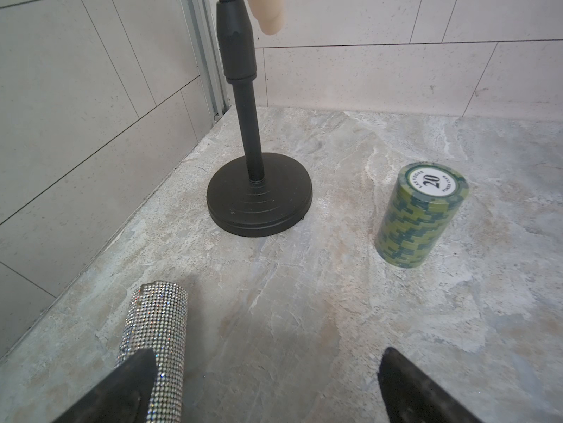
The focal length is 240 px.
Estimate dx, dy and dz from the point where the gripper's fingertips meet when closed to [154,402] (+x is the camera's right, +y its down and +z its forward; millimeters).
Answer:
(-59, 37, 20)

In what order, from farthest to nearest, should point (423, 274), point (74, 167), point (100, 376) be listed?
point (74, 167), point (423, 274), point (100, 376)

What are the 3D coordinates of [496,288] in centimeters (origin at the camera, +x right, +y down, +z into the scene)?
(15.4, 5.2, 17.8)

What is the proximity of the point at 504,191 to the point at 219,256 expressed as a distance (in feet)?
0.907

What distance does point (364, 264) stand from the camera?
0.196m

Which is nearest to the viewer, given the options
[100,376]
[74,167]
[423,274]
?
[100,376]

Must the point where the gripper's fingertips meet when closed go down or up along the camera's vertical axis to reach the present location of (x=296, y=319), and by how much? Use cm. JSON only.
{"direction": "down", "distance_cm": 1.9}

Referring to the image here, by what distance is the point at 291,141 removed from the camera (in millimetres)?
329

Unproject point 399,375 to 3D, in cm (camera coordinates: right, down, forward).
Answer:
(3.9, 5.1, 7.9)

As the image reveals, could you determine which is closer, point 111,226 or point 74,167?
point 74,167

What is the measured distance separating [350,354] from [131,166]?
294 millimetres

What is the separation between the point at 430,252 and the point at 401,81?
0.274m

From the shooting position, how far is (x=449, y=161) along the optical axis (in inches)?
10.88

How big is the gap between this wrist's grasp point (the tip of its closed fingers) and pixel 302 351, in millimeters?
73

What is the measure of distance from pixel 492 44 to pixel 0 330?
595 mm

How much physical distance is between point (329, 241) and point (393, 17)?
0.998 feet

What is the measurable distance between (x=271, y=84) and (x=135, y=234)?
0.327 m

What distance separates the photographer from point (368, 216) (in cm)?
23.1

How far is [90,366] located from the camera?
0.505ft

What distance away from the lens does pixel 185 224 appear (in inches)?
9.57

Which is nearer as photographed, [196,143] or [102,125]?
[102,125]

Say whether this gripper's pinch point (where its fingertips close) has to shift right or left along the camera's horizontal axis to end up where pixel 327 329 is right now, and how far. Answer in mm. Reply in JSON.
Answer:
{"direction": "right", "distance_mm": 37}

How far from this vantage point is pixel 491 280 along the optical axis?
182 millimetres

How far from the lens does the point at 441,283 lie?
0.182m

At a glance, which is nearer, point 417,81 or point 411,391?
point 411,391

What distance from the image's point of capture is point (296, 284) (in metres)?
0.187

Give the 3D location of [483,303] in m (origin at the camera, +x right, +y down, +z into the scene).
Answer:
(0.140, 0.060, 0.171)
